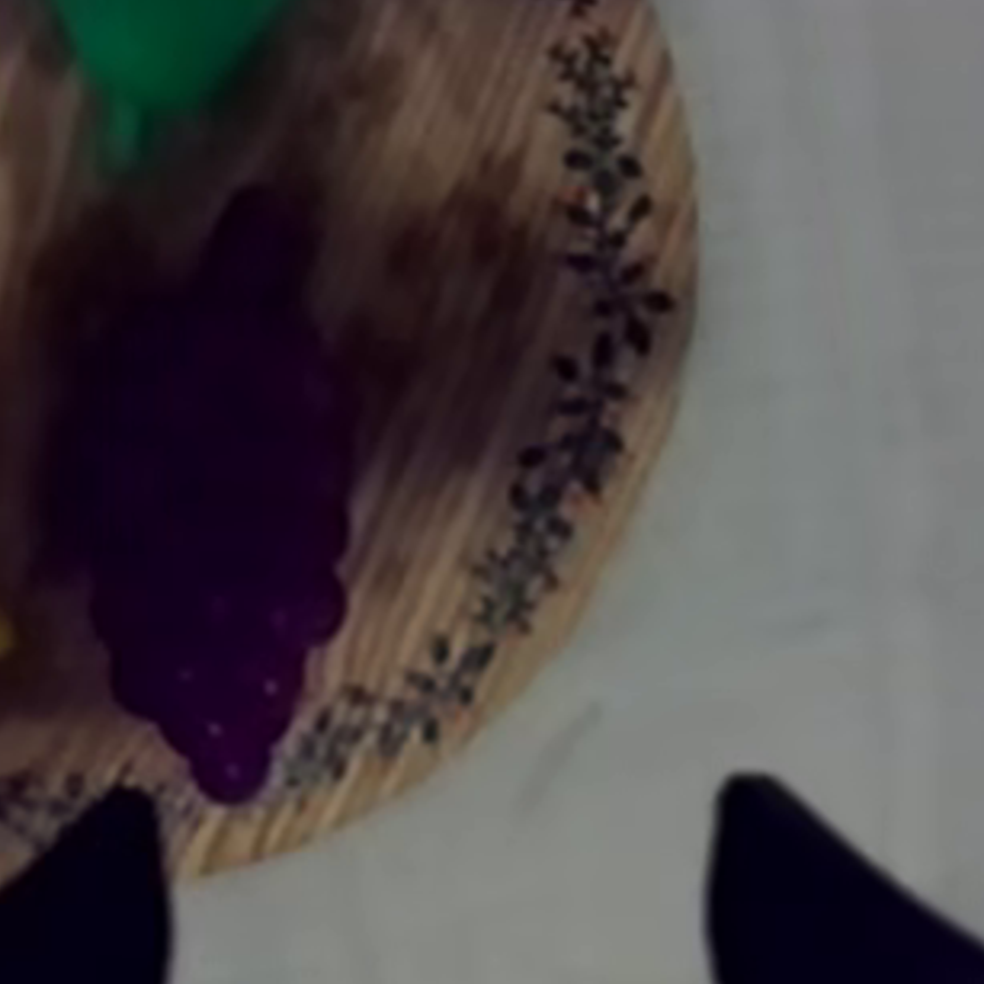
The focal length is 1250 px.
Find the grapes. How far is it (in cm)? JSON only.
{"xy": [219, 508], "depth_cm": 23.9}
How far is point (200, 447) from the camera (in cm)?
23.6
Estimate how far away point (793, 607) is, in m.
0.328
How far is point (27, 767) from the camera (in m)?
0.279
